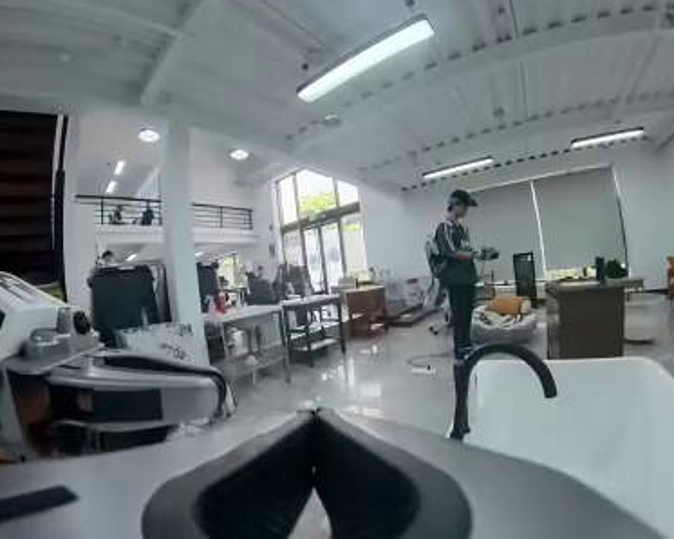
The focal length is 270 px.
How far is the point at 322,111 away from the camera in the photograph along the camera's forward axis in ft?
10.184

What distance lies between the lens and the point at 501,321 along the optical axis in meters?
3.395

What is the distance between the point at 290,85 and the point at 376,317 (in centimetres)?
379.4

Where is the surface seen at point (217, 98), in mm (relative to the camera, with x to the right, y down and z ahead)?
(-1234, -1832, 2472)

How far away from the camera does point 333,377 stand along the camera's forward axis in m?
2.877

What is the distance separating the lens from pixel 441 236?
2827 millimetres

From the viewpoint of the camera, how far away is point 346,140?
12.937ft

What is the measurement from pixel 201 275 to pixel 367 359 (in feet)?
7.372

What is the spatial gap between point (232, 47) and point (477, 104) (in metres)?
3.043

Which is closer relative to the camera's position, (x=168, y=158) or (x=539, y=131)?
(x=168, y=158)

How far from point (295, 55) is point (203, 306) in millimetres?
2620

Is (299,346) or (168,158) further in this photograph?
(299,346)

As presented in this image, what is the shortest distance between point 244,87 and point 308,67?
0.680m

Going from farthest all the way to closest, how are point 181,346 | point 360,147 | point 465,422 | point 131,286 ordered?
point 360,147 → point 131,286 → point 181,346 → point 465,422

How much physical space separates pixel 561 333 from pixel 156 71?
12.243ft

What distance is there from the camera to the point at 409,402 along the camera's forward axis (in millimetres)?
2103

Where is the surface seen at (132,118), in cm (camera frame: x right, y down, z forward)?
(-192.3, -147.5, 201.8)

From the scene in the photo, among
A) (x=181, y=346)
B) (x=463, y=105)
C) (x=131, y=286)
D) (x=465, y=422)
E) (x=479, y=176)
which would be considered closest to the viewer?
(x=465, y=422)

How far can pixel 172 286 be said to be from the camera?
2.272 meters

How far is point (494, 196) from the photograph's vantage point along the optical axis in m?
5.296

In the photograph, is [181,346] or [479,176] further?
[479,176]

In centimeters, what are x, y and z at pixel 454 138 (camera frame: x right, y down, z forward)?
(196.9, -217.3, 416.2)

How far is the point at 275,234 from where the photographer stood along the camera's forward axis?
18.413ft
